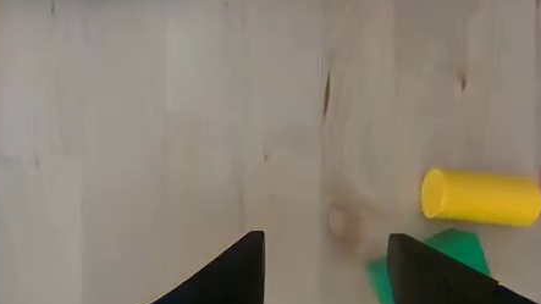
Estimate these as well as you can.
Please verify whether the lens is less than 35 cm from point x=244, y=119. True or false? true
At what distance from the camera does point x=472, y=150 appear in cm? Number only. 24.8
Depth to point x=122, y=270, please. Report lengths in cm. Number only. 23.0
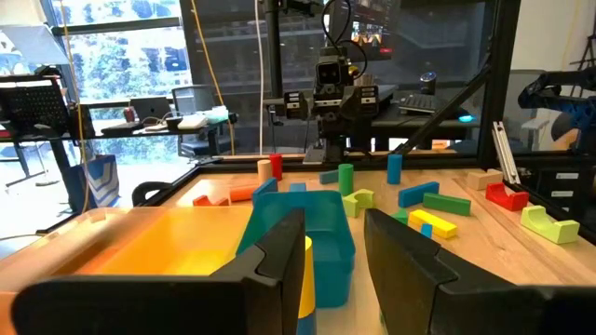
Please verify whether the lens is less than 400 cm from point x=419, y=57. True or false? true
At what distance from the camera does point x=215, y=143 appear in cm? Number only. 235.0
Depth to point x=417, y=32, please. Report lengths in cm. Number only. 281.6
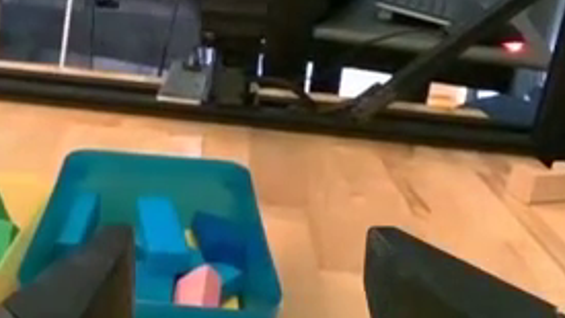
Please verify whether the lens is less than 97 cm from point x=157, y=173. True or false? true
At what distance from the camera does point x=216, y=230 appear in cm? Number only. 43.6
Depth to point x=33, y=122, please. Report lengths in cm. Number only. 67.8
